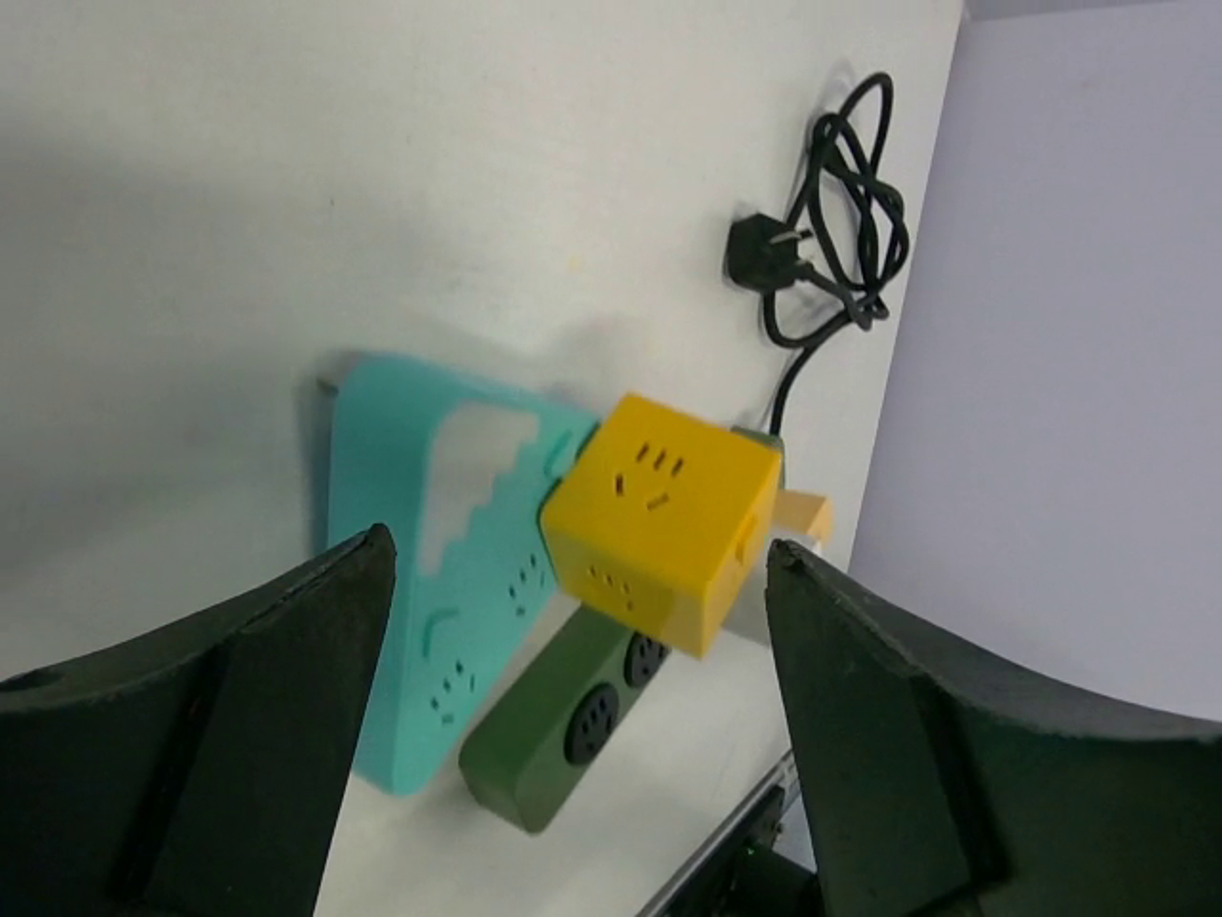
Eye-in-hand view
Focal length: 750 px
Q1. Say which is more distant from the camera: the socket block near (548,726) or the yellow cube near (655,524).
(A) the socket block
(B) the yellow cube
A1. A

